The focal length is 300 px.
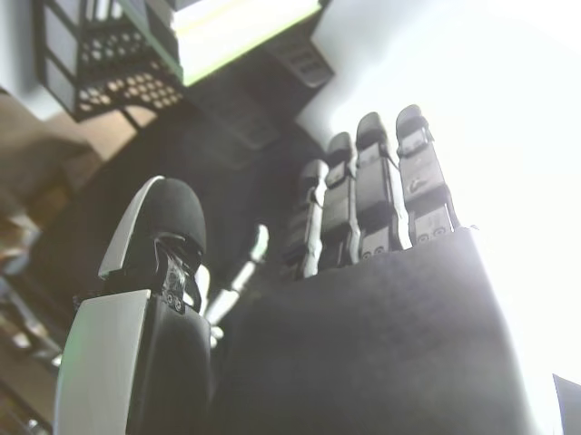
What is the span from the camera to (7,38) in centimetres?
34.8

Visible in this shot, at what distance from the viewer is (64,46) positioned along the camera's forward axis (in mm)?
352

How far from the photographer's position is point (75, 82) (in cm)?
38.8

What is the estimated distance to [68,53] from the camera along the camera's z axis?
0.354 metres
